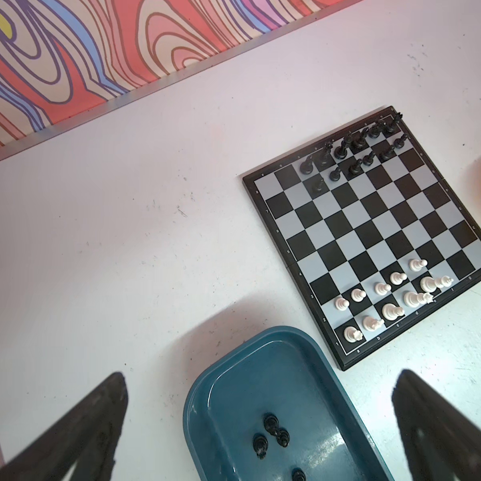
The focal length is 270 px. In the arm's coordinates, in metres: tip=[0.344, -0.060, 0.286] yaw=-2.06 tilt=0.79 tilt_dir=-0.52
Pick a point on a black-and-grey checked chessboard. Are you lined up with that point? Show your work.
Black-and-grey checked chessboard: at (382, 217)
Going straight down, the gripper lands at: (248, 351)
Gap right in the image: about 0.197 m
Gap up in the image: about 0.167 m
Image right, in the arm's axes = (cos(yaw), sin(yaw)) = (cos(-2.06), sin(-2.06)) = (-0.470, -0.883)
Image up, in the arm's axes = (-sin(yaw), cos(yaw)) = (0.883, -0.470)
Move = gap right * image right + gap up * image up = 0.197 * (-0.470, -0.883) + 0.167 * (0.883, -0.470) = (0.055, -0.252) m
Target = tip + move = (0.344, -0.060) + (0.055, -0.252) = (0.399, -0.312) m
Distance to move = sqrt(0.055^2 + (-0.252)^2) = 0.258 m
Lined up (within 0.02 m)? 0.258 >= 0.02, so no
